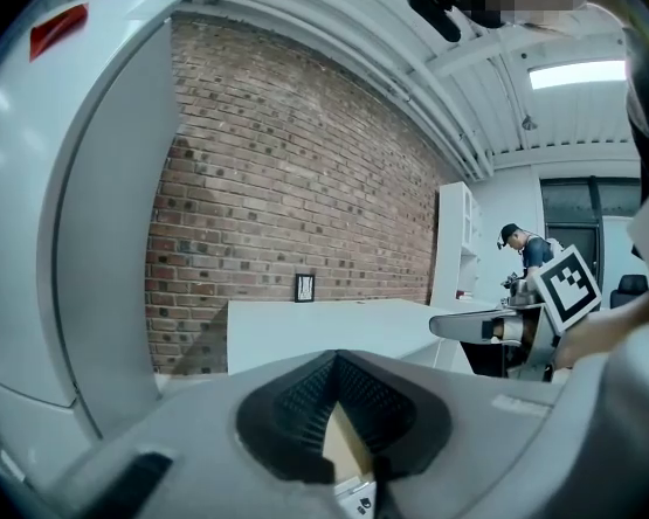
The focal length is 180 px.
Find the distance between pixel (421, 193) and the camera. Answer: Roughly 152.1 cm.
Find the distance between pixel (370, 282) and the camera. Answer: Roughly 121.2 cm.
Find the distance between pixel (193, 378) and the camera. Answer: Roughly 66.0 cm.
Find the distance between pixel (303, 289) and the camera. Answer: Roughly 93.2 cm.
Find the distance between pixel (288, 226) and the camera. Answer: Roughly 89.6 cm.
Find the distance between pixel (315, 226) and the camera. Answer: Roughly 97.3 cm.
